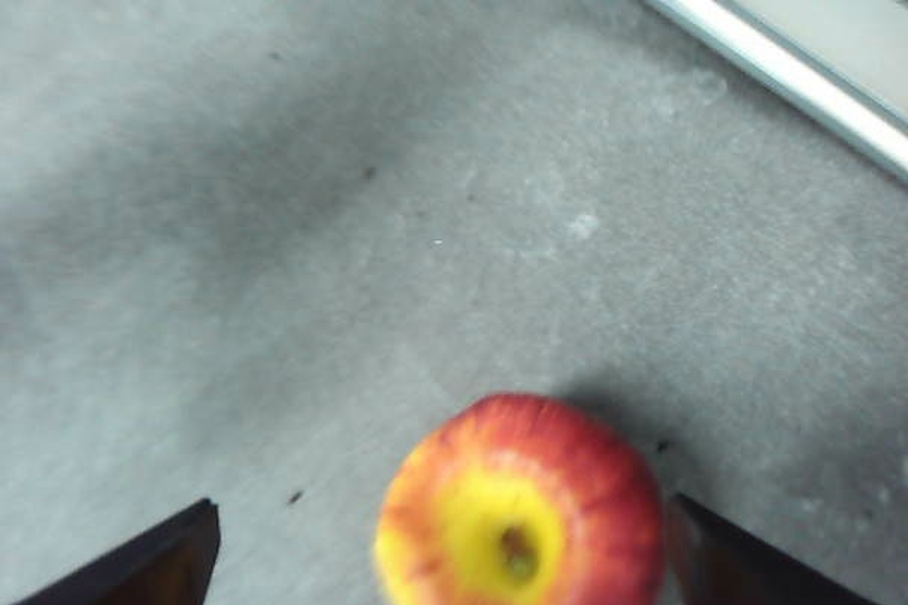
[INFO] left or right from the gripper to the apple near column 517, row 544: right
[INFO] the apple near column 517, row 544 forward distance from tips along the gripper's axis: 0.023 metres
